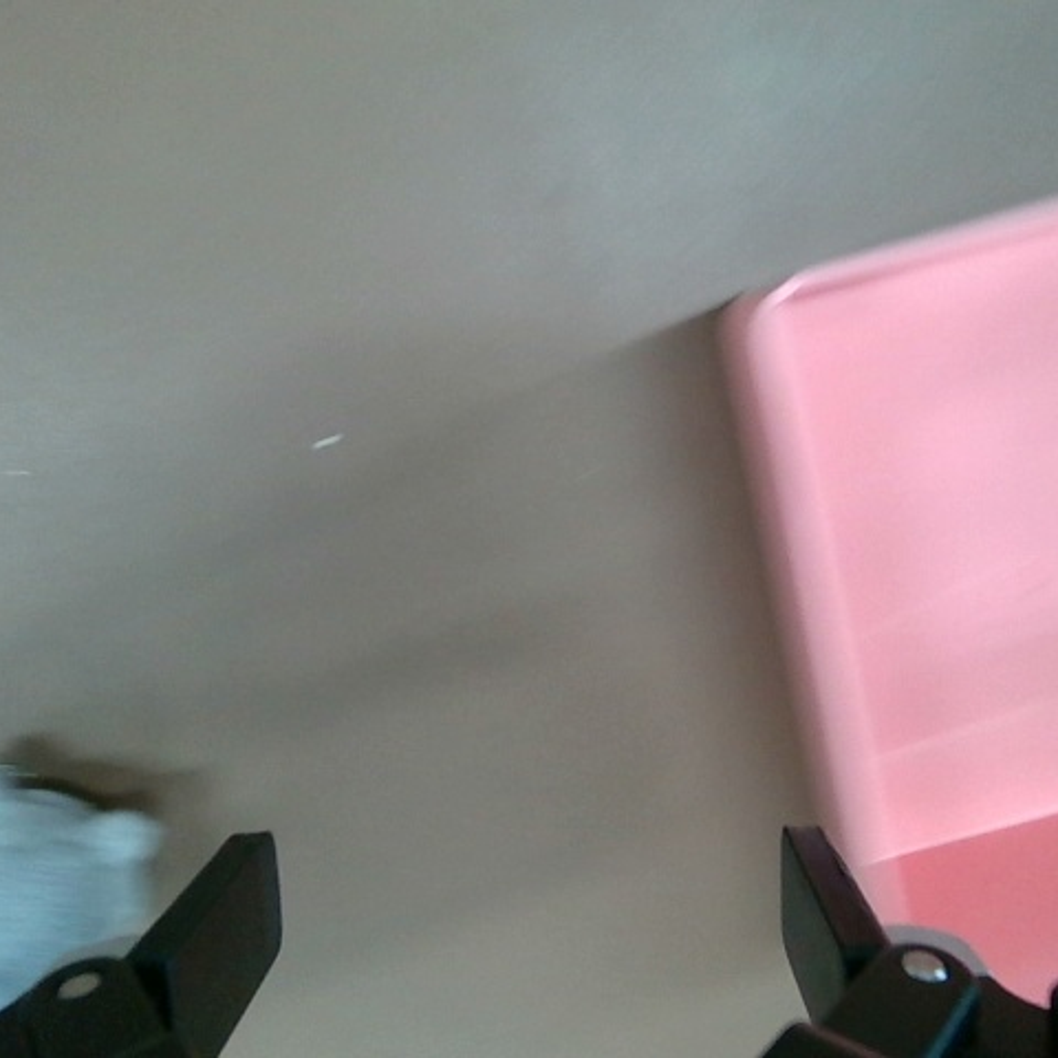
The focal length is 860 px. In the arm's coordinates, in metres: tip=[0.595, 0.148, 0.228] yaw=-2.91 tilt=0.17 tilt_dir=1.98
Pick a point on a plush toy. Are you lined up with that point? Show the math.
Plush toy: pixel (36, 880)
Going straight down, the gripper lands at: (541, 524)
Gap right in the picture ≈ -0.239 m
Gap up in the picture ≈ -0.161 m
Picture right, in the arm's axes = (cos(yaw), sin(yaw)) = (cos(-2.91), sin(-2.91)) = (-0.973, -0.230)
Picture up, in the arm's axes = (-sin(yaw), cos(yaw)) = (0.230, -0.973)
Move = gap right · picture right + gap up · picture up = -0.239 · (-0.973, -0.230) + (-0.161) · (0.230, -0.973) = (0.196, 0.212) m
Target = tip + move = (0.595, 0.148) + (0.196, 0.212) = (0.791, 0.360) m
Distance to move = √(0.196² + 0.212²) = 0.289 m
Lined up (within 0.02 m)? 0.289 ≥ 0.02, so no
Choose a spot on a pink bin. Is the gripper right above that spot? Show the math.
Pink bin: pixel (1015, 419)
Going straight down, the gripper lands at: (541, 524)
Gap right in the picture ≈ 0.213 m
Gap up in the picture ≈ 0.043 m
Picture right, in the arm's axes = (cos(yaw), sin(yaw)) = (cos(-2.91), sin(-2.91)) = (-0.973, -0.230)
Picture up, in the arm's axes = (-sin(yaw), cos(yaw)) = (0.230, -0.973)
Move = gap right · picture right + gap up · picture up = 0.213 · (-0.973, -0.230) + 0.043 · (0.230, -0.973) = (-0.197, -0.091) m
Target = tip + move = (0.595, 0.148) + (-0.197, -0.091) = (0.398, 0.057) m
Distance to move = √((-0.197)² + (-0.091)²) = 0.217 m
Lined up (within 0.02 m)? 0.217 ≥ 0.02, so no
